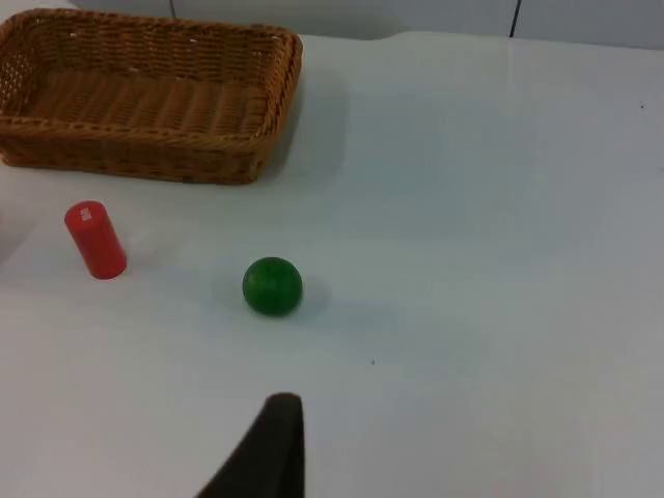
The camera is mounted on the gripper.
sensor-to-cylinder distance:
465 millimetres
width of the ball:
42 millimetres
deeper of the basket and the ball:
the basket
